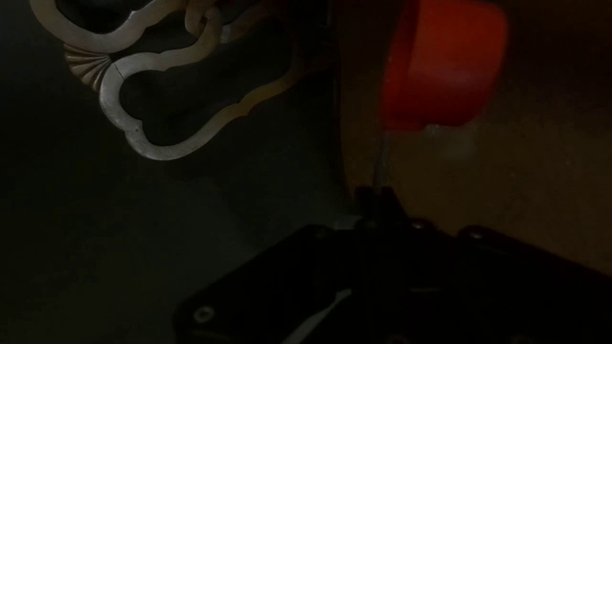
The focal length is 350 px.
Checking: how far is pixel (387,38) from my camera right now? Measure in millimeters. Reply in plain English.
That's 261 millimeters.

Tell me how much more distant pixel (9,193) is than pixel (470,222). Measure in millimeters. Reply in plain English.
Around 413 millimeters deeper.

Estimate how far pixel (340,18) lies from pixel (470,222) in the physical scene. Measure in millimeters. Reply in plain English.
Just about 200 millimeters.

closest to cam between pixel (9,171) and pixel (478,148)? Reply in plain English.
Pixel (478,148) is closer.

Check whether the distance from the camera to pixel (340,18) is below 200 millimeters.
no

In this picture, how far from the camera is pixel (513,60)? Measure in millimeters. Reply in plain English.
Its depth is about 202 millimeters.

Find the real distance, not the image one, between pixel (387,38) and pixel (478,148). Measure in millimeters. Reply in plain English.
It comes to 104 millimeters.

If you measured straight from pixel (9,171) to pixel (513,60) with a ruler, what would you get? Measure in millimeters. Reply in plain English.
Roughly 877 millimeters.

